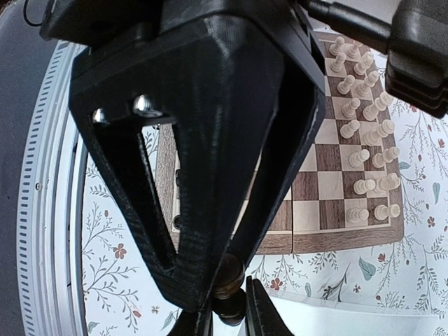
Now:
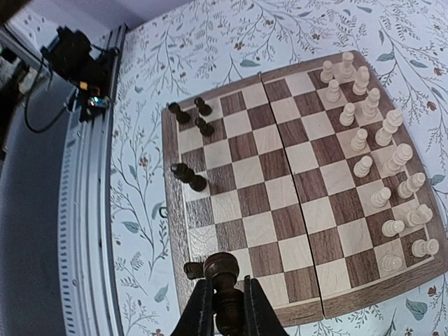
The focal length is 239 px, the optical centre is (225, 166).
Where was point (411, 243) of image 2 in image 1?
[375, 206]
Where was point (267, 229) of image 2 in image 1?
hidden
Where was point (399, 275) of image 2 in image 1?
[360, 230]
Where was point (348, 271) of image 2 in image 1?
[319, 214]
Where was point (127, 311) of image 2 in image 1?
[91, 221]
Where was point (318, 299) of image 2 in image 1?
[290, 232]
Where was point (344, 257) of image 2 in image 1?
[319, 200]
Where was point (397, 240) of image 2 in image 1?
[364, 199]
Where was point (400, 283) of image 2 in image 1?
[360, 237]
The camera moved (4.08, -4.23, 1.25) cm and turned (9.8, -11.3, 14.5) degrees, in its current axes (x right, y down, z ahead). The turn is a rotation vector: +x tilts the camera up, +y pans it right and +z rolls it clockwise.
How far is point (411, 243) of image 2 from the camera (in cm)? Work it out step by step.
Same point in image 1: (375, 206)
Lens distortion: too large to triangulate
Estimated depth ≈ 17.0 cm
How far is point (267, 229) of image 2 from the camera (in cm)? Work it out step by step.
Same point in image 1: hidden, so can't triangulate
Estimated depth ≈ 22.2 cm
